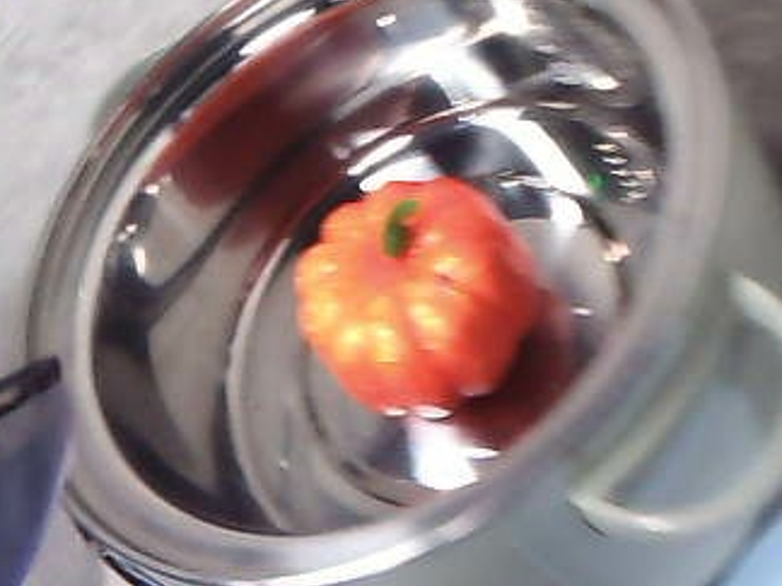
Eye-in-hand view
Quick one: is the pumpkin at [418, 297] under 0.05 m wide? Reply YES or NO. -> NO
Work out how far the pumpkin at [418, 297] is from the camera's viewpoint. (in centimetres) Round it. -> Roughly 34 cm from the viewpoint.
